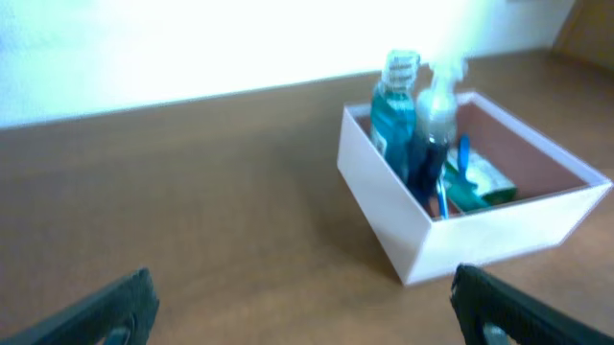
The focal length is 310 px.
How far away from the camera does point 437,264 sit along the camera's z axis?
0.948 feet

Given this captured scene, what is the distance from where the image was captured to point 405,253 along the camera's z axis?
288 millimetres

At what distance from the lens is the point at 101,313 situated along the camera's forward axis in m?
0.071

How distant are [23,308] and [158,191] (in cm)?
16.5

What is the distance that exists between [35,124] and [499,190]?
0.695 metres

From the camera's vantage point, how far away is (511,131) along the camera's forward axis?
37.8cm

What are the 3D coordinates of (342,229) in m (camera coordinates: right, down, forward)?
(0.039, 0.063, 0.351)

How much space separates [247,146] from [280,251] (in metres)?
0.199

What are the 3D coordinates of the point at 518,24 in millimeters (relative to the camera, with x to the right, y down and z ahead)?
(543, -385, 797)

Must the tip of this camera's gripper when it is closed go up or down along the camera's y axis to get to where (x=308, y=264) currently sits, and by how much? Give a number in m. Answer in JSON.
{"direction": "down", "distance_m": 0.059}

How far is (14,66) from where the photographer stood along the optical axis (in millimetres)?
459

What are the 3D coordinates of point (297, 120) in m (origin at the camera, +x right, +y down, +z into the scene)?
(-0.018, -0.090, 0.530)

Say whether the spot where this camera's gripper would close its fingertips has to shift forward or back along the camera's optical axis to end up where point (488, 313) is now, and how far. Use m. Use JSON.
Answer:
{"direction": "back", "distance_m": 0.017}

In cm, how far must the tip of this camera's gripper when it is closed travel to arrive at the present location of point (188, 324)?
22.2

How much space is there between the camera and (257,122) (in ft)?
1.713

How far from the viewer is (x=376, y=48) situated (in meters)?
0.678

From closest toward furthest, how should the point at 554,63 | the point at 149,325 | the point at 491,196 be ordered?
the point at 149,325 → the point at 491,196 → the point at 554,63

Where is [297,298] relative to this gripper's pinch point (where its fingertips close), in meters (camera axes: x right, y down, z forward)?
(-0.009, 0.082, 0.192)

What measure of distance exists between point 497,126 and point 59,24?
24.73 inches

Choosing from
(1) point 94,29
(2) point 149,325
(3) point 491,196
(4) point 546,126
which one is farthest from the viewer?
(4) point 546,126

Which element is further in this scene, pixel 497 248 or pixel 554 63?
pixel 554 63

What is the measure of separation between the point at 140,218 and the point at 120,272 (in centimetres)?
7.2

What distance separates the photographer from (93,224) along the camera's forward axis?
1.144 ft

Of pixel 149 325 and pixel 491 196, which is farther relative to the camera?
pixel 491 196

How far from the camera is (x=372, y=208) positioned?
1.127ft

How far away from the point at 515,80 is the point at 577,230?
0.443 metres

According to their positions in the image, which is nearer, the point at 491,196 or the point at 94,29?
the point at 491,196
